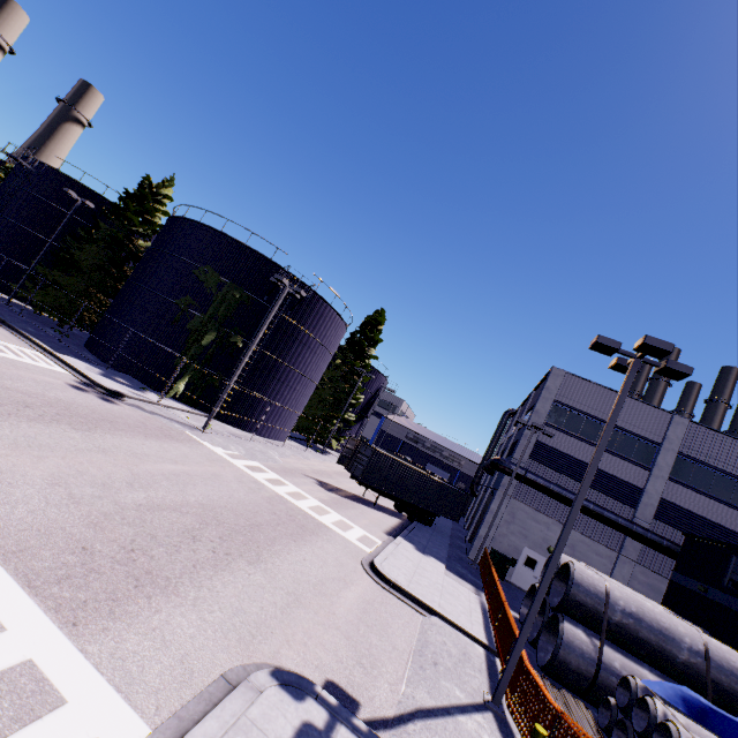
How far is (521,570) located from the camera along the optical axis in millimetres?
24734

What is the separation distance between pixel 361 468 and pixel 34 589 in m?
20.3

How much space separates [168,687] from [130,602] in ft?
6.00

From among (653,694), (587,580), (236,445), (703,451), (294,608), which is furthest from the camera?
(703,451)

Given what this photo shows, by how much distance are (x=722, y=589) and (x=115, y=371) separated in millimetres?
34966

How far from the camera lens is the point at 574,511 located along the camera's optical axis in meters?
9.79

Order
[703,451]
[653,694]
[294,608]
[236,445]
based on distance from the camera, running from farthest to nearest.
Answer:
1. [703,451]
2. [236,445]
3. [653,694]
4. [294,608]

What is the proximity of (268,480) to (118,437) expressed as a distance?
23.9 ft

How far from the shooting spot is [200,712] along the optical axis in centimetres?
520

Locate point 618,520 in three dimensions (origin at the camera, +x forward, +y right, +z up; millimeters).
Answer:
(22953, 15529, -9432)

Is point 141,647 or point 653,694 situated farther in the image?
point 653,694

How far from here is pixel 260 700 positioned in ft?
18.5

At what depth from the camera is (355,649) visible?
8656 mm

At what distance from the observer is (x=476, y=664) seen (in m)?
10.8

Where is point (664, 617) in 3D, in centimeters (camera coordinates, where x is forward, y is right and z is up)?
(1317, 1056, -887)

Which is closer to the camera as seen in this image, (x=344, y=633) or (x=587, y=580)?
(x=344, y=633)

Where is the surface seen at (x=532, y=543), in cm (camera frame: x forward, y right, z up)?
(2492, 1102, -1180)

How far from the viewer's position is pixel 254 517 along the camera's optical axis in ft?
43.5

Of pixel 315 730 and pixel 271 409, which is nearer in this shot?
pixel 315 730

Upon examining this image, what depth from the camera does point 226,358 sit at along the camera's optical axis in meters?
26.7

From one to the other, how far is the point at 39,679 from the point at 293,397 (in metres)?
26.9

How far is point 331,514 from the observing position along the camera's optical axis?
18.8m

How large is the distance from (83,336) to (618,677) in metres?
41.8
